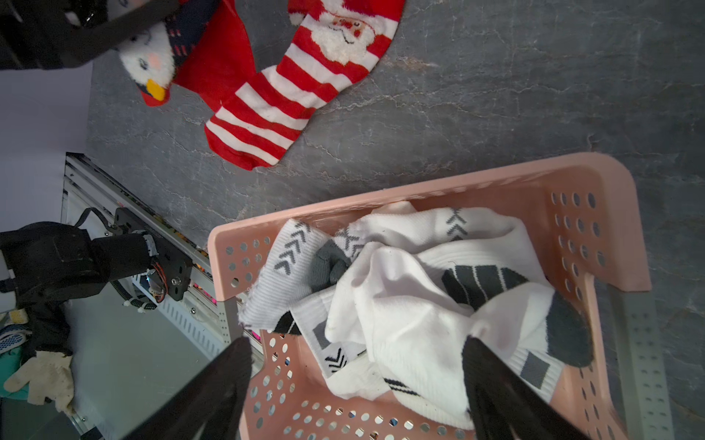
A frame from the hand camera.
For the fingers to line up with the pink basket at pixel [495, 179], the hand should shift 3 inches to the right.
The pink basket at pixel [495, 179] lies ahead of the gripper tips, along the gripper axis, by 3 inches.
